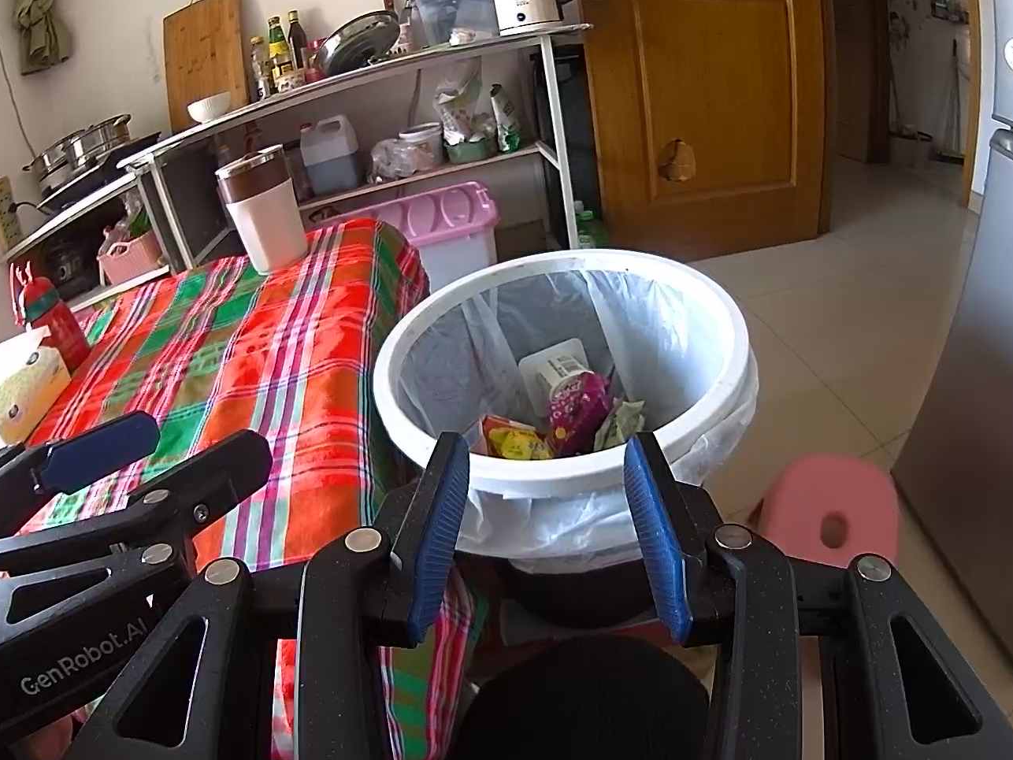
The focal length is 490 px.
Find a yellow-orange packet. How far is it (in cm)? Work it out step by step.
Pixel: (515, 439)
Opposite edges: (481, 434), (549, 445)
Apparent size = sqrt((549 - 481)**2 + (445 - 434)**2) = 69 px
Physical size ~ 5.0 cm
Distance from the camera = focal length * physical size / apparent size = 490 * 5.0 / 69 = 35.5 cm
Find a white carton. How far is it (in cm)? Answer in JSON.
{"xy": [558, 372], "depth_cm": 39.3}
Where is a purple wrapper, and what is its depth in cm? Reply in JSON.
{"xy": [582, 408], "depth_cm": 34.1}
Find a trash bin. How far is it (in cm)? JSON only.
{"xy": [728, 341], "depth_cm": 27.7}
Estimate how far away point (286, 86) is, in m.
1.090
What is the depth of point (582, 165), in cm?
130.7
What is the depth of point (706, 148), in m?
1.254
